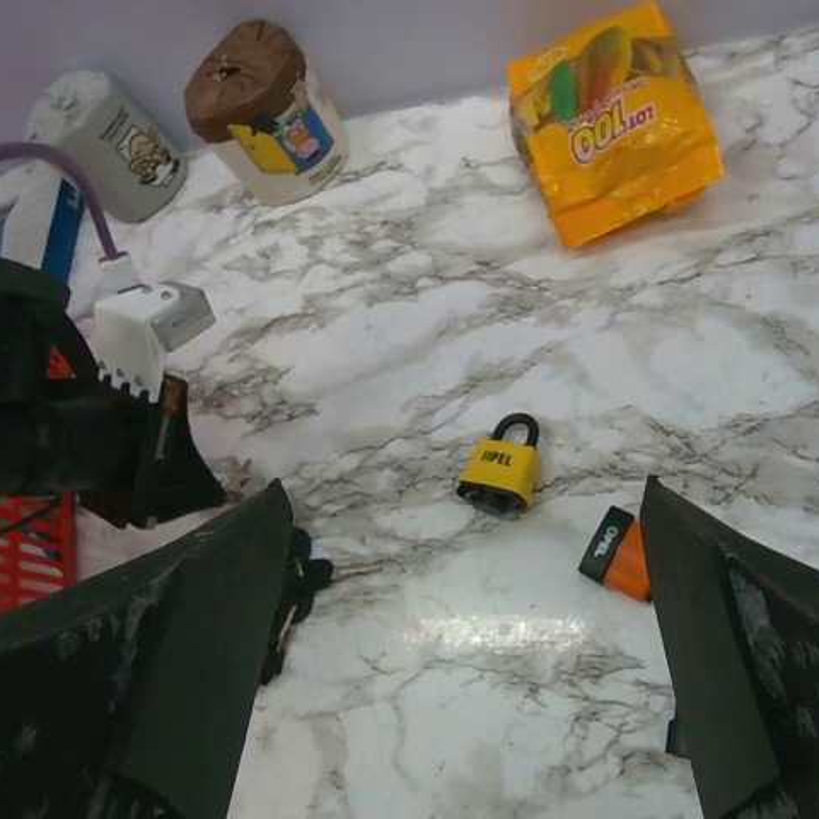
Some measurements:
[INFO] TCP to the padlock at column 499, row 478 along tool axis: 0.16 m
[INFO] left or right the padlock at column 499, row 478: right
